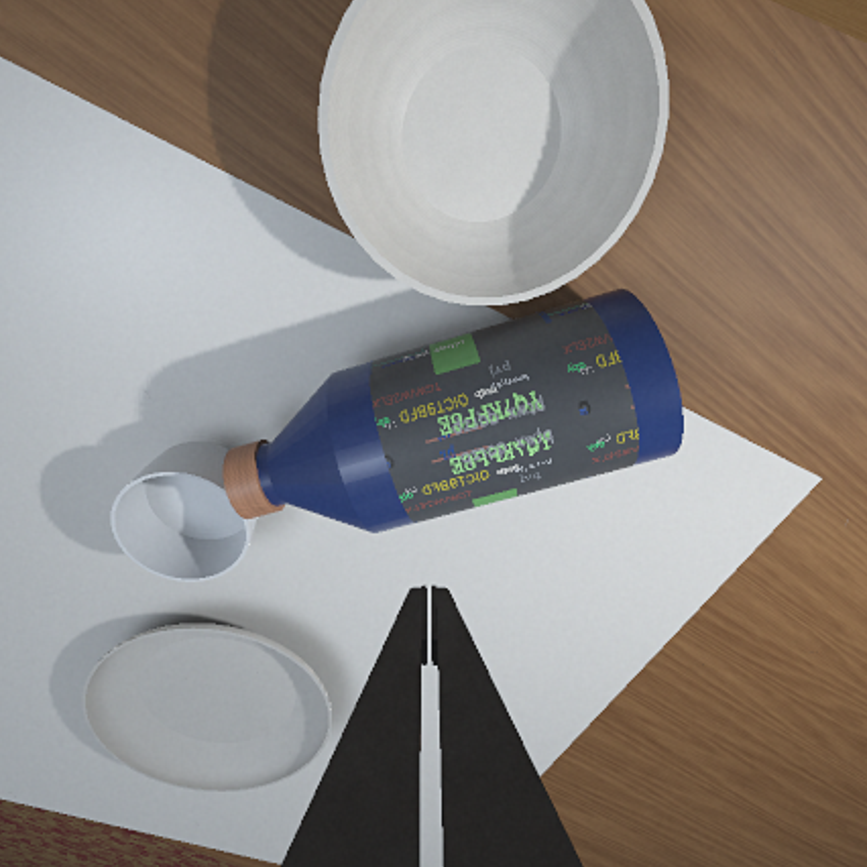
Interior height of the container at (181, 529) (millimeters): 25
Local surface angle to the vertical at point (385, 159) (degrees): 51
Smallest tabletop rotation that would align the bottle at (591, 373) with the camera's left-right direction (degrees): 16
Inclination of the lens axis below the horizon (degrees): 61
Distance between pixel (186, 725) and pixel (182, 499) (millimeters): 170
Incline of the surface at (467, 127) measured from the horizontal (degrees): 0
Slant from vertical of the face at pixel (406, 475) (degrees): 84
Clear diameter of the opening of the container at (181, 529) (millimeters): 56
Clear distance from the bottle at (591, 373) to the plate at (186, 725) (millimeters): 93
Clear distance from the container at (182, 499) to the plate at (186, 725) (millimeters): 45
